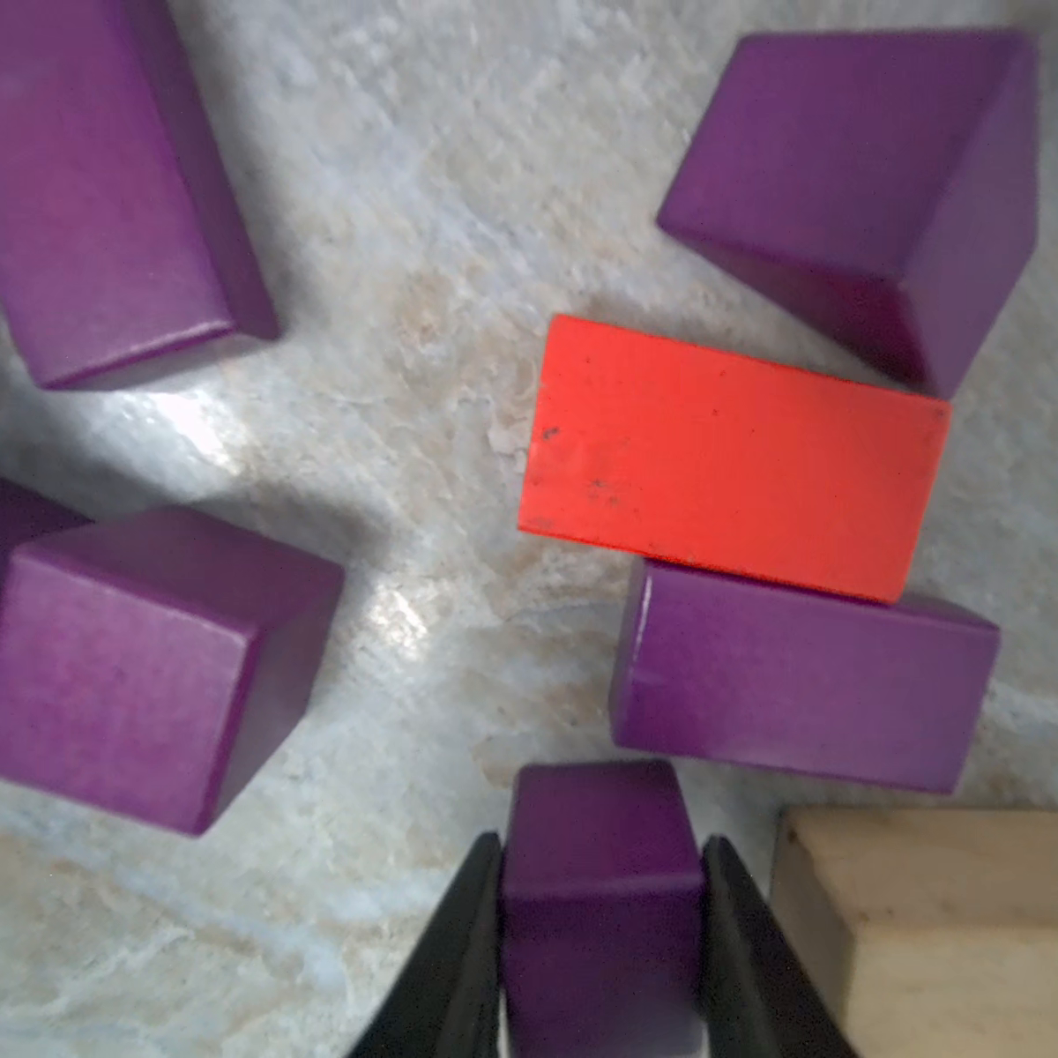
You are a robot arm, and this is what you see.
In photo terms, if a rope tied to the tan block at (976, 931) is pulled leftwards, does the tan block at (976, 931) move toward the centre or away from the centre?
toward the centre
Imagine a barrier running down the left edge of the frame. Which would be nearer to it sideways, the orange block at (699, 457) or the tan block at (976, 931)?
the orange block
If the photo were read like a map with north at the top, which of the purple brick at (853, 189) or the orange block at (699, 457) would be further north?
the purple brick
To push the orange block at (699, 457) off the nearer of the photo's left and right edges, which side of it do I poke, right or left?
left
